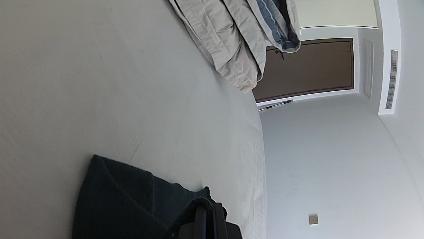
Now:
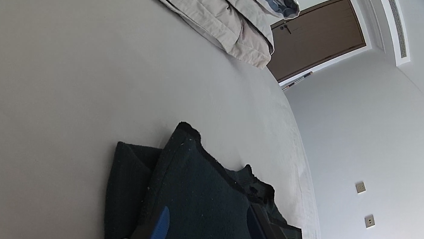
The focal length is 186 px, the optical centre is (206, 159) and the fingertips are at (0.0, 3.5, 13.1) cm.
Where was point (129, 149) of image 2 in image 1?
[103, 163]
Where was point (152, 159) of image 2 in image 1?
[121, 175]
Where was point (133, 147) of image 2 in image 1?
[107, 160]
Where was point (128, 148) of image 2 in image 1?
[102, 162]
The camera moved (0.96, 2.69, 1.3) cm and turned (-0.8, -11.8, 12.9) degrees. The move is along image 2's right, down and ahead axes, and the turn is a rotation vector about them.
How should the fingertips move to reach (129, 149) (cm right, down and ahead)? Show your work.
Match in image 1: (103, 163)
Lens distortion: too large to triangulate
Depth by eye: about 15.0 cm
Right of the camera: about -6.6 cm
Down from the camera: about -0.9 cm
From the fingertips = (right, down, depth) - fingertips = (-6.6, -0.9, 15.0) - (0.0, 3.5, 13.1) = (-6.6, -4.4, 1.9) cm
Between the fingers? no
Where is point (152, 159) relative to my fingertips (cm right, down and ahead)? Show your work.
Match in image 1: (121, 175)
Lens distortion: too large to triangulate
Depth by eye: about 16.9 cm
Right of the camera: about -5.1 cm
Down from the camera: about 0.0 cm
From the fingertips = (right, down, depth) - fingertips = (-5.1, 0.0, 16.9) - (0.0, 3.5, 13.1) = (-5.1, -3.5, 3.8) cm
Between the fingers? no
